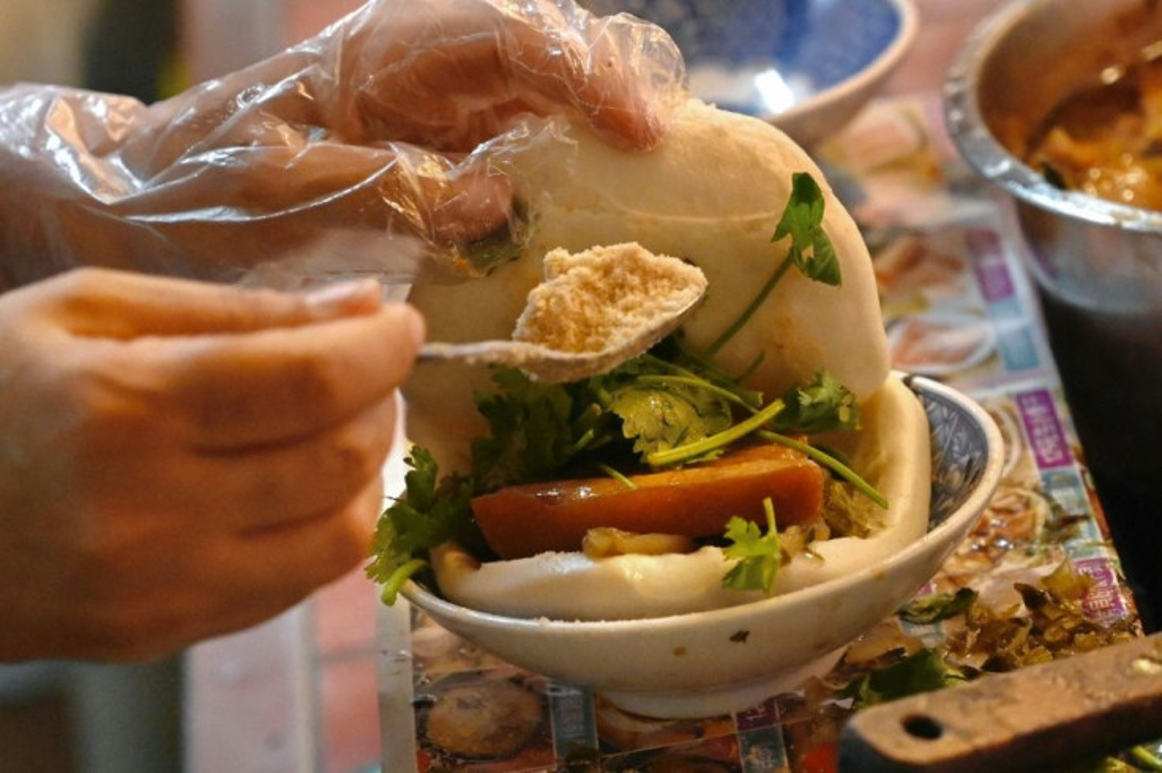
What is the direct line distance between the folded bao bun seen at (738,256) and the gua bao sandwich seen at (671,418)?
[1] 4.0 centimeters
[2] 1.4 centimeters
[3] 2.4 centimeters
=> 1
How much is the distance from the white bowl seen at (755,628) to the surface at (466,327)?
[1] 13.0 centimeters
[2] 9.1 centimeters
=> 2
Camera-to-cilantro sprig seen at (753,552) range?
[1] 67.1 centimeters
[2] 33.8 centimeters
[3] 133.2 centimeters
=> 2
How far away does the white bowl seen at (755,628) sit from the point where this was shot?
[1] 34.1 centimeters
[2] 15.6 centimeters
=> 1
What distance is the surface at (302,477) from the camera at?
[1] 14.9 centimeters
[2] 31.5 centimeters
=> 2
Let me know the depth of the gua bao sandwich seen at (671,418).
[1] 74.1 centimeters
[2] 17.4 centimeters
[3] 8.4 centimeters
[4] 35.9 centimeters
=> 4
Is the gap between the camera and the folded bao bun seen at (738,256) smaller than 20 centimeters?
[1] No
[2] Yes
=> 1
Estimate how far from the lens the surface at (466,327) is.
[1] 38.5 centimeters
[2] 17.5 centimeters
=> 1
